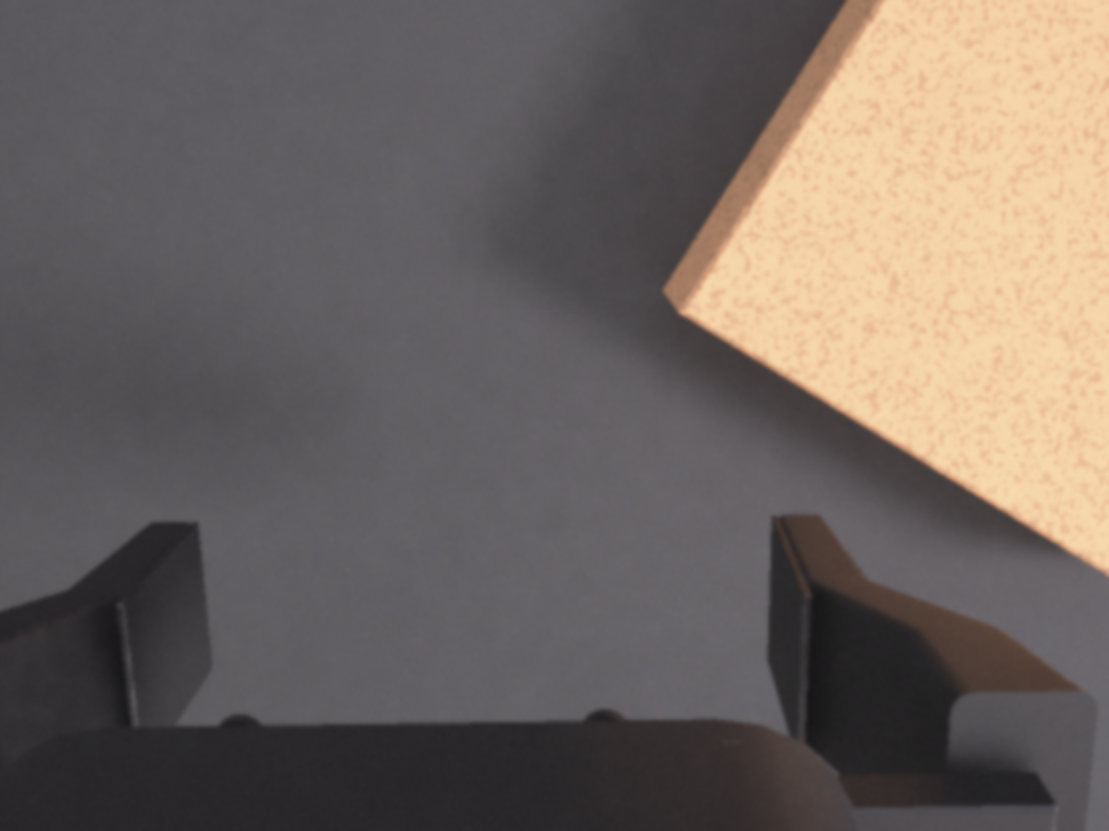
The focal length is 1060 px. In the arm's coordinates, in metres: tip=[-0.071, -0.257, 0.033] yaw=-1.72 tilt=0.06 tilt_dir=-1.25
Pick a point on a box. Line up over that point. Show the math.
Box: pixel (1055, 240)
Going straight down, the gripper lands at: (500, 479)
Gap right in the image ~ 0.097 m
Gap up in the image ~ 0.048 m
Image right, in the arm's axes = (cos(yaw), sin(yaw)) = (cos(-1.72), sin(-1.72)) = (-0.149, -0.989)
Image up, in the arm's axes = (-sin(yaw), cos(yaw)) = (0.989, -0.149)
Move = gap right * image right + gap up * image up = 0.097 * (-0.149, -0.989) + 0.048 * (0.989, -0.149) = (0.033, -0.103) m
Goal = tip + move = (-0.071, -0.257) + (0.033, -0.103) = (-0.038, -0.360) m
Length of the move = sqrt(0.033**2 + (-0.103)**2) = 0.108 m
Lined up to begin with (within 0.02 m)? 0.108 >= 0.02, so no
